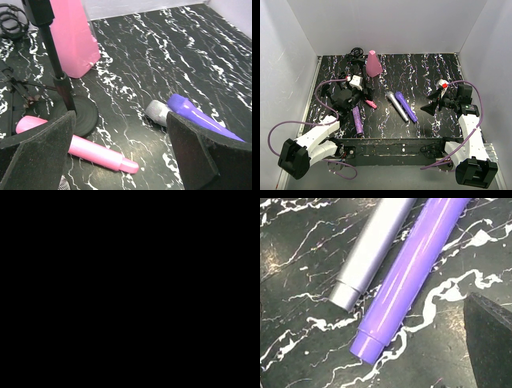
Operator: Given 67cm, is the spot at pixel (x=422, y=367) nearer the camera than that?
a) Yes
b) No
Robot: a) Yes
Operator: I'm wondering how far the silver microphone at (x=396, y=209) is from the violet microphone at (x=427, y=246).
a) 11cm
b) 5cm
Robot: b) 5cm
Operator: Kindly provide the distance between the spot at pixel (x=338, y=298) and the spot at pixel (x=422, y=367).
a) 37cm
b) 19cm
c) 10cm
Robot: c) 10cm
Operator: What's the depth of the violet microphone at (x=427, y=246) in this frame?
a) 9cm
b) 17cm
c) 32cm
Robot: c) 32cm
